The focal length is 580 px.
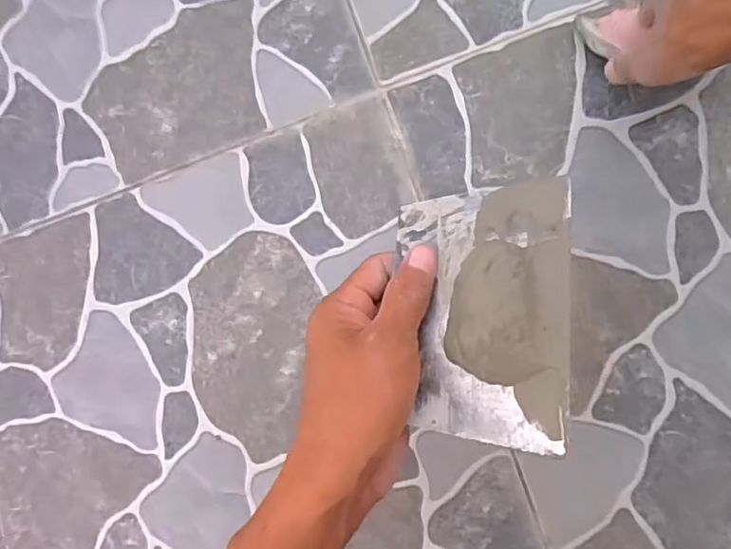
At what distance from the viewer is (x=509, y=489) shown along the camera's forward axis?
0.41 metres

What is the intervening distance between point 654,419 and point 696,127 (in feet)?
0.68

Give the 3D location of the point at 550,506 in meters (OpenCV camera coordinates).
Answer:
(0.131, 0.165, 0.410)

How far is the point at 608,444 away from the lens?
1.334 feet

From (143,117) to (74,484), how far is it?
295 millimetres

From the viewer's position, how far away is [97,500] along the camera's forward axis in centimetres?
44.8

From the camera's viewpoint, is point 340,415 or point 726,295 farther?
point 726,295

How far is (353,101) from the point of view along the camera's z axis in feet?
1.46

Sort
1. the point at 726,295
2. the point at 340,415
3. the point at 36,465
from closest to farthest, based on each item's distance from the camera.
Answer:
the point at 340,415, the point at 726,295, the point at 36,465

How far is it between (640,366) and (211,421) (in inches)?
12.51

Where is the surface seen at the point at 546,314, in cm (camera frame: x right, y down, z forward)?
(8.9, 2.0, 28.2)

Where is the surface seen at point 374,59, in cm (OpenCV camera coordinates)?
(0.7, -16.5, 44.1)

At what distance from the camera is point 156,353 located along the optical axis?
0.45m

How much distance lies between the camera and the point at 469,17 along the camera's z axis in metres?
0.44

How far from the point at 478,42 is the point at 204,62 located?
21.6cm

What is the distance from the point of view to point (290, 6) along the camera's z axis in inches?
17.93

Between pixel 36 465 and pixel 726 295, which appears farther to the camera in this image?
pixel 36 465

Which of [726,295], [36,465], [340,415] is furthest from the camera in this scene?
[36,465]

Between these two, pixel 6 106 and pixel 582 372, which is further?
pixel 6 106

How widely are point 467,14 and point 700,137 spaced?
19.1 centimetres

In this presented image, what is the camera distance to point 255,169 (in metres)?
0.45

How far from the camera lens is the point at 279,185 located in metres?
0.45

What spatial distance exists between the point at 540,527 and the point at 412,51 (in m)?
0.36
